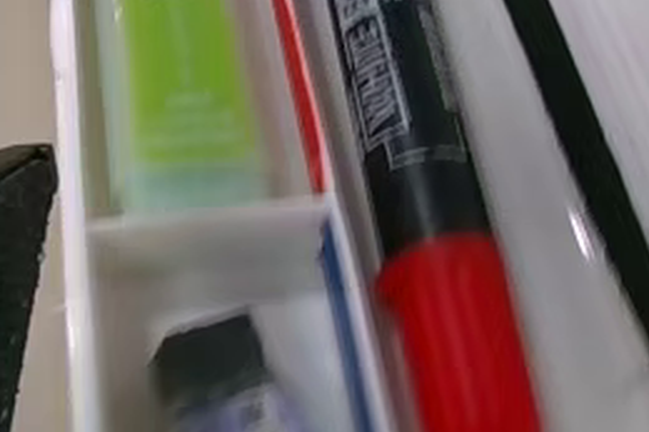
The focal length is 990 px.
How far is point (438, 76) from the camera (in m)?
0.17
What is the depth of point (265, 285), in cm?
15.9
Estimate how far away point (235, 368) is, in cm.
13.7
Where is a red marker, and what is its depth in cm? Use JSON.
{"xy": [443, 275], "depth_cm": 14.8}
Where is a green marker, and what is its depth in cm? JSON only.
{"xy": [178, 101], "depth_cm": 15.5}
